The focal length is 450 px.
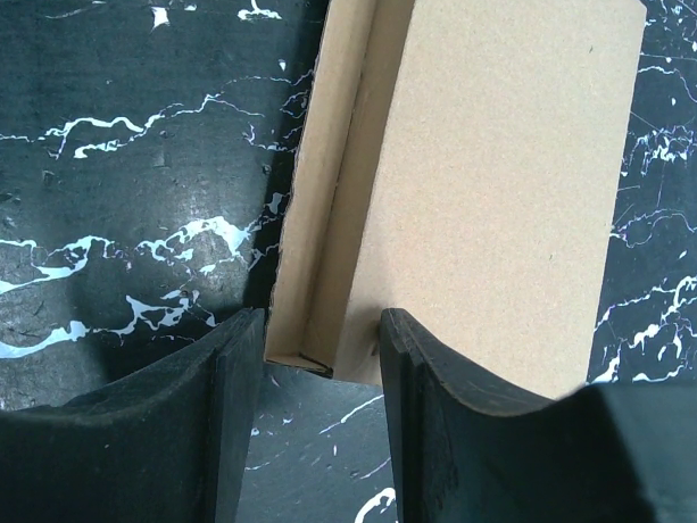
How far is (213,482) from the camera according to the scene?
92mm

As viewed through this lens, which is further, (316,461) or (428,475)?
(316,461)

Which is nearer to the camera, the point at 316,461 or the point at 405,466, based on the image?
the point at 405,466

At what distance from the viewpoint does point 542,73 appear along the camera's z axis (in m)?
0.185

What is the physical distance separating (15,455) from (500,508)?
0.176 ft

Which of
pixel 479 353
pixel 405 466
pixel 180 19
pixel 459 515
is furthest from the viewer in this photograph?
pixel 479 353

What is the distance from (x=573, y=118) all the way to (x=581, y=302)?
3.19 inches

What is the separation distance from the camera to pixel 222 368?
0.326 ft

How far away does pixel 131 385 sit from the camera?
3.16 inches

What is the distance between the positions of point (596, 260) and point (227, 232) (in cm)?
16.3

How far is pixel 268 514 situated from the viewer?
166 mm

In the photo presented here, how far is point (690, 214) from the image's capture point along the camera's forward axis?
31.0cm

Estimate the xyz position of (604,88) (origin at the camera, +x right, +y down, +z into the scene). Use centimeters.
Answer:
(11.7, -7.9, 20.5)

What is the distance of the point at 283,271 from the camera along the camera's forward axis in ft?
0.507

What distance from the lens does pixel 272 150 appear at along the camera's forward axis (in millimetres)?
165

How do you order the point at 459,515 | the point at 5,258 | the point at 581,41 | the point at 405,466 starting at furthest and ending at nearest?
the point at 581,41
the point at 5,258
the point at 405,466
the point at 459,515

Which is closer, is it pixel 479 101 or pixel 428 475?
pixel 428 475

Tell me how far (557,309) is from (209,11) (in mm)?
178

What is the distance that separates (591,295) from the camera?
203mm

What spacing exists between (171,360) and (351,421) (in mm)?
105

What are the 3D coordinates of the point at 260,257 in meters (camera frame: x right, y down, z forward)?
(-0.032, -0.001, 0.163)

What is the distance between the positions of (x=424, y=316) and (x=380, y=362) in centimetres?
2.2

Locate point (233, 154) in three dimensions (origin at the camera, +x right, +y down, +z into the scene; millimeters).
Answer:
(-41, -38, 158)
